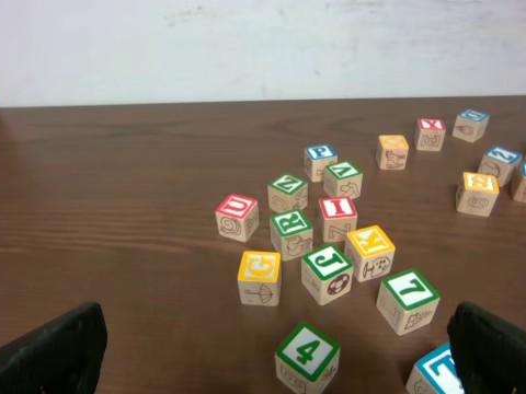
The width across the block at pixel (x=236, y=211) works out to 3.9 centimeters.
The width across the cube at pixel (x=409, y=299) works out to 3.9 centimeters.
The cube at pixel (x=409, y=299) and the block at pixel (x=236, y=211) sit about 16.2 centimeters from each other.
